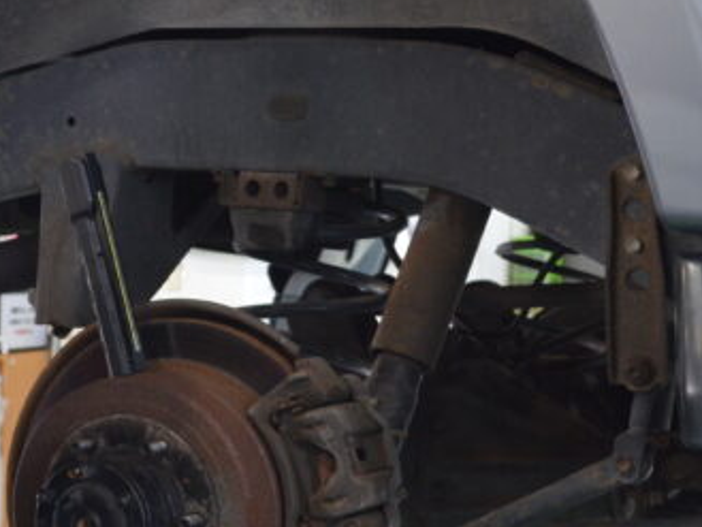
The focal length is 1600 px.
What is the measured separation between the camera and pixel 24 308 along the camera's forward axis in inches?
230

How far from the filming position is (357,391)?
64.7 inches

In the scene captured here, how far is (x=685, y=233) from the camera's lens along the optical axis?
51.3 inches

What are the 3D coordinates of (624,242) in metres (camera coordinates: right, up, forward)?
(0.24, 0.02, 1.47)

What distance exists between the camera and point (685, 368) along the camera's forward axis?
1289 millimetres

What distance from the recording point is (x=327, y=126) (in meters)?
1.68

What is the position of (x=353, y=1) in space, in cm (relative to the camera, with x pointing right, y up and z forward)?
(0, 26, 164)

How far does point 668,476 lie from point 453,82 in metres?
0.55

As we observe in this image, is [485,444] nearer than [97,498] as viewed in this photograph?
No

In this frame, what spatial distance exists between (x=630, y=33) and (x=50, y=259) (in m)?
0.73

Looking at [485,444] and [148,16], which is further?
[485,444]

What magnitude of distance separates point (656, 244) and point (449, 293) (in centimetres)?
32

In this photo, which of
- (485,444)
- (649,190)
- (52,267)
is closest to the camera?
(649,190)

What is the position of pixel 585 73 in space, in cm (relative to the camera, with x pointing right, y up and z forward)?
(23, 19, 164)

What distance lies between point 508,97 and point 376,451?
1.23ft

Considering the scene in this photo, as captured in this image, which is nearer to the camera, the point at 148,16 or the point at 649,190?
the point at 649,190

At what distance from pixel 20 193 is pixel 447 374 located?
676mm

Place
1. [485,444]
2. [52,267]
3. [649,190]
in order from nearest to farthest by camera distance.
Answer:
[649,190] < [52,267] < [485,444]

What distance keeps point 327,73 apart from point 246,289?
4.45m

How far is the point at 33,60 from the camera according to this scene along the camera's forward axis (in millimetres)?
1789

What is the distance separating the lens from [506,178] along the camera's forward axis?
162 cm

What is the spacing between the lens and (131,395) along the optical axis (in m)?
1.64

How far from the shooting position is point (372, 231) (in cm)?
228
